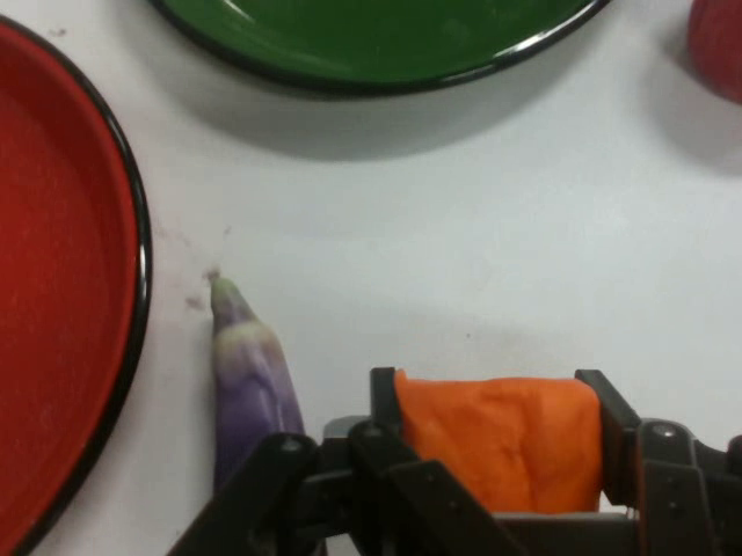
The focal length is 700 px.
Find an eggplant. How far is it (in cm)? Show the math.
Position in the image: (256, 399)
Edge pixels: (216, 384), (291, 382)
Size in the image = √((291 − 216)² + (384 − 382)²) = 75 px
True size ≈ 2.4 cm
Depth = focal length × true size / size in the image = 700 × 2.4 / 75 = 22.4 cm
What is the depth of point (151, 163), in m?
0.27
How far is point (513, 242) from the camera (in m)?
0.26
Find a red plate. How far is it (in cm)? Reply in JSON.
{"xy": [75, 251], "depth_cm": 26.1}
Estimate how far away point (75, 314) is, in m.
0.25
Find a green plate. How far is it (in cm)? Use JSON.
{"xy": [346, 45], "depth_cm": 27.5}
